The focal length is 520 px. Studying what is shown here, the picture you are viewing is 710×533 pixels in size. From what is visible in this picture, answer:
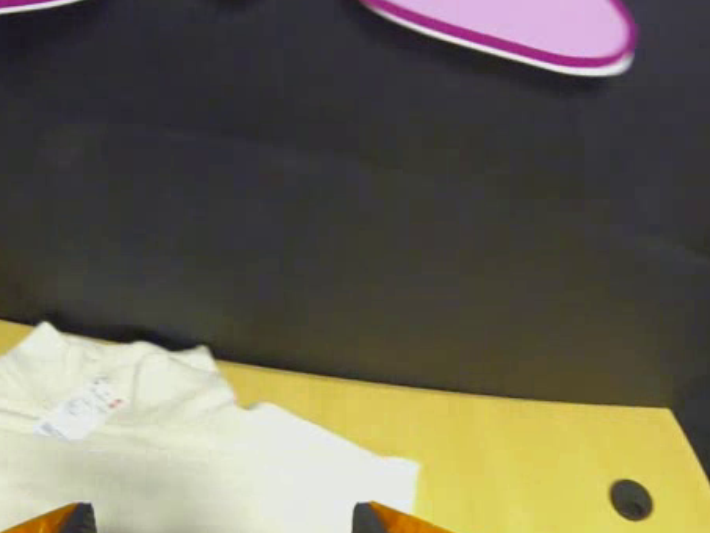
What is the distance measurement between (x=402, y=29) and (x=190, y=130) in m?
0.13

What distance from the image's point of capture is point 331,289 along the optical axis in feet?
1.14

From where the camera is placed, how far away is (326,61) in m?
0.23

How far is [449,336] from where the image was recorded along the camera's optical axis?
0.39m

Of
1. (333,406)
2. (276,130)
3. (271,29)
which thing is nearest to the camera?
(271,29)

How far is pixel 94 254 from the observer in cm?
31.2

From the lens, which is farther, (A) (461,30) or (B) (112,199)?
(B) (112,199)

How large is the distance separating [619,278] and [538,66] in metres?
0.20

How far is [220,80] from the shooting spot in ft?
0.75

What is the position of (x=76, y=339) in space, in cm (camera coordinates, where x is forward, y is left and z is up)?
(37.2, 23.3, -6.9)

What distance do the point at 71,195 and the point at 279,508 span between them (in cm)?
26.5

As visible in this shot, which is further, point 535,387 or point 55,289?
point 535,387

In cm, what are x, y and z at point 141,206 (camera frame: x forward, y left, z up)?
(28.3, 12.7, 4.3)

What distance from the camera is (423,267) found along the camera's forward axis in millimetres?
336

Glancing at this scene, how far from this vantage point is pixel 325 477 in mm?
322

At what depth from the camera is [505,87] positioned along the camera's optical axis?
0.24 metres

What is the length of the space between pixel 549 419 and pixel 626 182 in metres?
0.27

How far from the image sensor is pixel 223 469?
305mm

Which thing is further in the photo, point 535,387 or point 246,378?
point 535,387

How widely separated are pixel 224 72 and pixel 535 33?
6.31 inches

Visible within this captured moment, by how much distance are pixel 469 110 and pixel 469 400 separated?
0.30 m

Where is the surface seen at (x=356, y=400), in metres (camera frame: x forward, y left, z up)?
(0.416, -0.005, -0.128)

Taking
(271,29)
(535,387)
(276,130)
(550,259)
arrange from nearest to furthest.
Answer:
1. (271,29)
2. (276,130)
3. (550,259)
4. (535,387)
